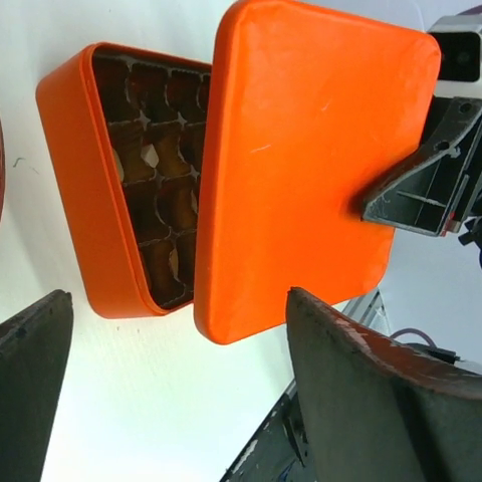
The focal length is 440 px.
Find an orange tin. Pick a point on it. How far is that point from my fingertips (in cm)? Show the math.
Where the fingertips would meet: at (177, 297), depth ≈ 14.9 cm
Orange tin: at (284, 123), depth ≈ 22.5 cm
Ahead = object depth − fingertip depth = 22.5 − 14.9 = 7.6 cm
Right of the fingertips ≈ 5.4 cm
Down from the fingertips ≈ -8.1 cm
Distance = √(ahead² + right² + down²) = √(7.6² + 5.4² + (-8.1)²) = 12.4 cm
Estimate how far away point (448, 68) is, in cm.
33.1
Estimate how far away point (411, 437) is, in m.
0.065
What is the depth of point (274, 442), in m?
0.453
